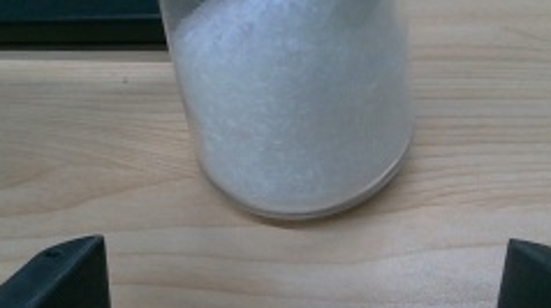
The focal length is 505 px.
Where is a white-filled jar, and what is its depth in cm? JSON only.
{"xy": [290, 77], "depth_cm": 13.3}
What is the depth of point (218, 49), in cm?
13.3
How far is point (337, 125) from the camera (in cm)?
14.3
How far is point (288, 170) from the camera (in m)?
0.15
